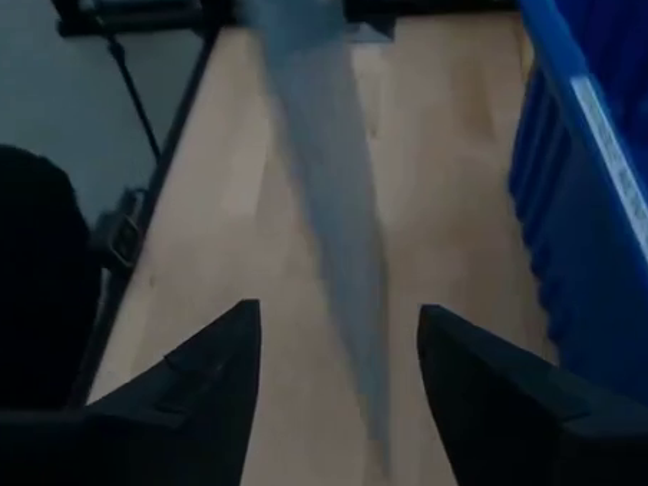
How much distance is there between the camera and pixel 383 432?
37.2 cm

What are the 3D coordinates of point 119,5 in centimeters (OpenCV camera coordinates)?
(-32.8, -38.2, 72.1)

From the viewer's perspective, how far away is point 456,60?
0.618 meters

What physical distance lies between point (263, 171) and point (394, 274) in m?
0.199

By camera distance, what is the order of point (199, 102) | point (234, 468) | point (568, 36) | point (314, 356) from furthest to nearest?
point (199, 102) > point (314, 356) > point (568, 36) > point (234, 468)

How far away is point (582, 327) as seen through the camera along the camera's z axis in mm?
334

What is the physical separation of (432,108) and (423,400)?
351mm

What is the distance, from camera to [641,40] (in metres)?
0.406

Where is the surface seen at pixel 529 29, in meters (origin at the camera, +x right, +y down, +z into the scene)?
(0.144, -0.151, 0.336)

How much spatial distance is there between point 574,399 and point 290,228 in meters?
0.432

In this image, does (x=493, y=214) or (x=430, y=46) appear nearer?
(x=493, y=214)

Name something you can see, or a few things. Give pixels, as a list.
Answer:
- panel (326, 168)

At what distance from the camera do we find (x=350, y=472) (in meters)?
0.358

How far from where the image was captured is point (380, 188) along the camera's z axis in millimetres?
510

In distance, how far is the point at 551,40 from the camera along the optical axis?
12.19 inches

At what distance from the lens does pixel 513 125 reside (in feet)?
1.794

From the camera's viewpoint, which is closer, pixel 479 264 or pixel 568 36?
pixel 568 36

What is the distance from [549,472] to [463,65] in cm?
62.7
